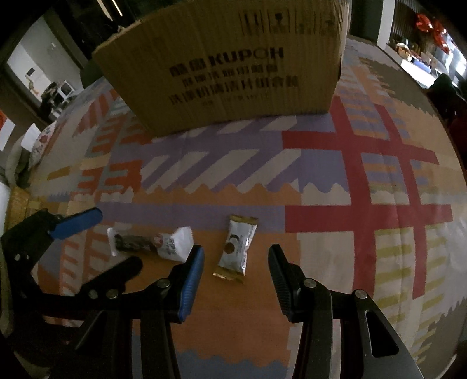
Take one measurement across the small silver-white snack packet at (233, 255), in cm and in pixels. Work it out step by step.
True span ≈ 5.8 cm
Edges: (227, 279), (244, 216)
Span in pixels = √((244 − 227)² + (279 − 216)²) = 65 px
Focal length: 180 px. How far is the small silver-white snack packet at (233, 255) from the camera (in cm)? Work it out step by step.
Distance = focal length × true span ÷ span in pixels = 180 × 5.8 ÷ 65 = 16.1 cm
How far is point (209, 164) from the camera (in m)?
0.190
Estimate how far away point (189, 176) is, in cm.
19.0
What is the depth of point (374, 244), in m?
0.131
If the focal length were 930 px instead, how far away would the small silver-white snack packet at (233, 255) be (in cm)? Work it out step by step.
Distance = focal length × true span ÷ span in pixels = 930 × 5.8 ÷ 65 = 83.0 cm
